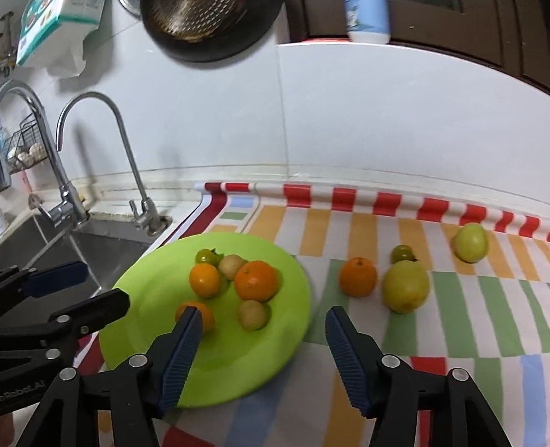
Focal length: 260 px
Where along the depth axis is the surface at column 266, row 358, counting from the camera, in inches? 7.1 inches
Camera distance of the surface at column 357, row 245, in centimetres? 31.1 centimetres
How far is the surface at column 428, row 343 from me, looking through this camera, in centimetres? 18.5 centimetres
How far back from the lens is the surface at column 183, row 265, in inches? 11.5 inches
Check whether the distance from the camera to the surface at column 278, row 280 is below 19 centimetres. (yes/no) No
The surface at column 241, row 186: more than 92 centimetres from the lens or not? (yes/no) No
